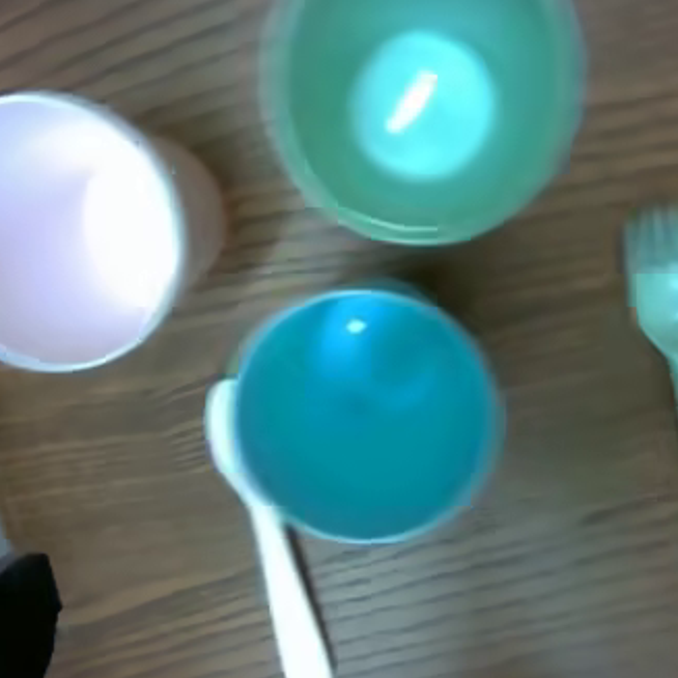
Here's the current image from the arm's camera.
(1) Which direction, left or right as seen by the camera, moves the blue cup seen at <363, 424> horizontally farther from the pale pink cup seen at <65, 212>?
A) right
B) left
Solution: A) right
(2) If I tell a helper to swap the green cup seen at <424, 65> with the pale pink cup seen at <65, 212>, in which direction would they carry the pale pink cup seen at <65, 212> across the image, left or right?
A) right
B) left
Solution: A) right
